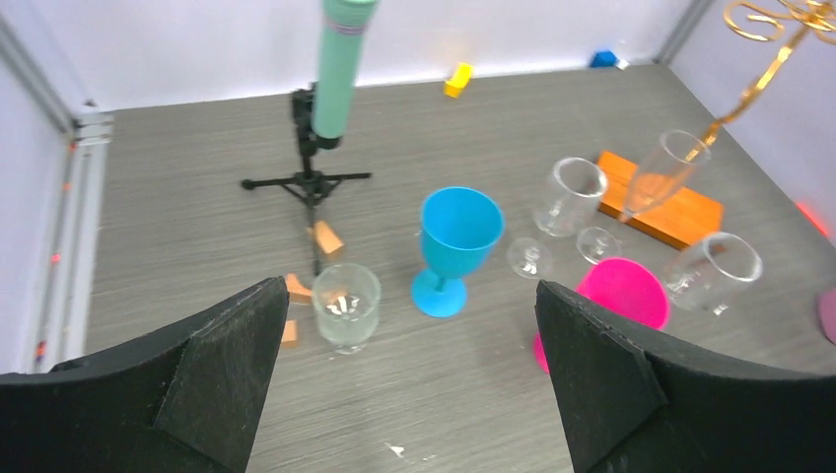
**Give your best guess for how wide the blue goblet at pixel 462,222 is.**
7.1 cm

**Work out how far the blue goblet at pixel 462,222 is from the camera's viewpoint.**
I'd estimate 49.3 cm.

